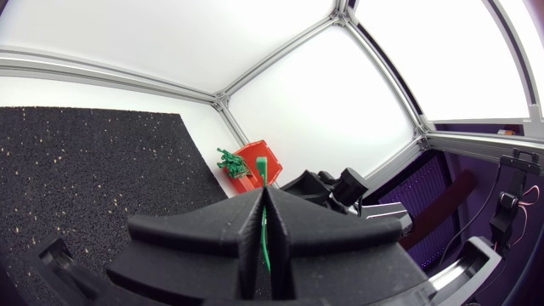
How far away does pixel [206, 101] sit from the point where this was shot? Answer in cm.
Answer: 81.8
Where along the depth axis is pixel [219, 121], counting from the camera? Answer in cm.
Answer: 84.2
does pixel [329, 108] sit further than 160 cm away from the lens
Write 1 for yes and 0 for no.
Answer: 0
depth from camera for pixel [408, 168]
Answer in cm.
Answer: 215.9
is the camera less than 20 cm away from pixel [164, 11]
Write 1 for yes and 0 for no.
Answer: 0
